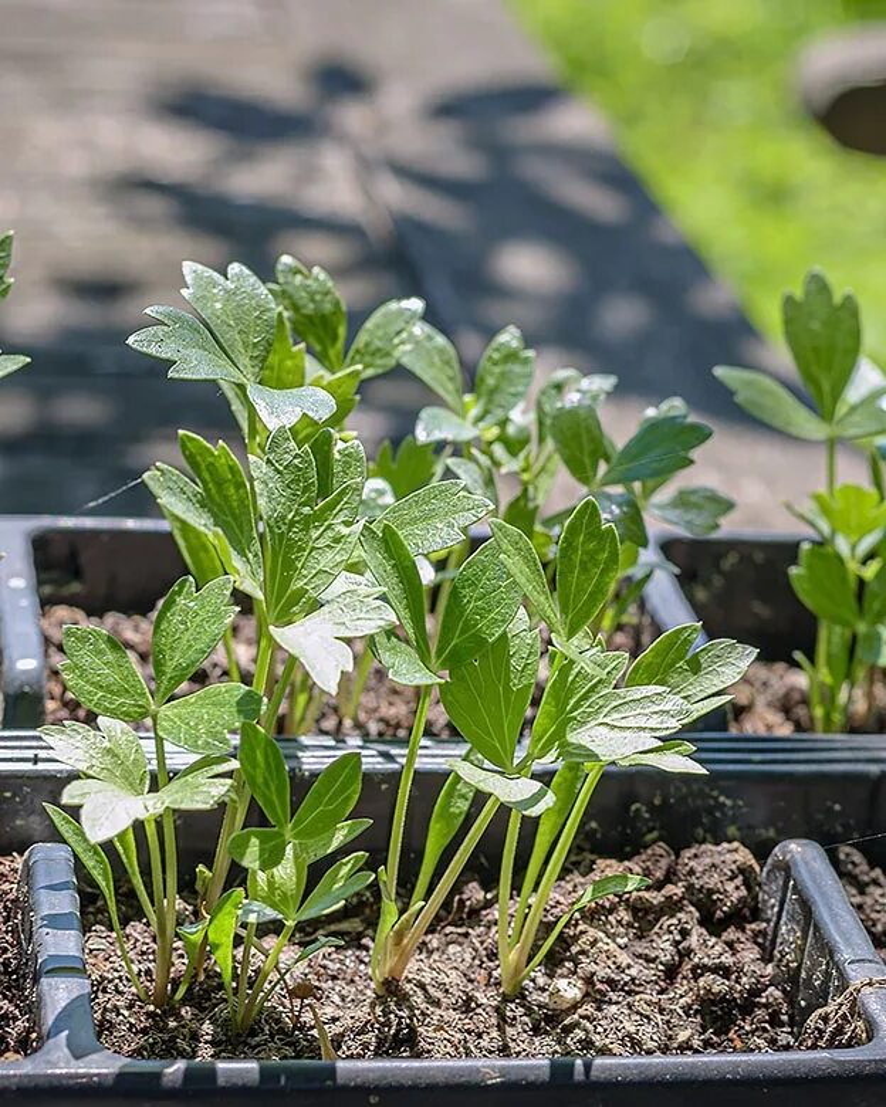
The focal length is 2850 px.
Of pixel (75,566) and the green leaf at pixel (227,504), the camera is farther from pixel (75,566).
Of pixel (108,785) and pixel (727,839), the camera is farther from pixel (727,839).
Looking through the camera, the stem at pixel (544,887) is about 44.2cm away.
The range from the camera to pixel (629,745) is 40.5cm.
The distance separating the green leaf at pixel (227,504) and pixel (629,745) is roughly 7.3cm.
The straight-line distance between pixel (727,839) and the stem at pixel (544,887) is 5.9cm.
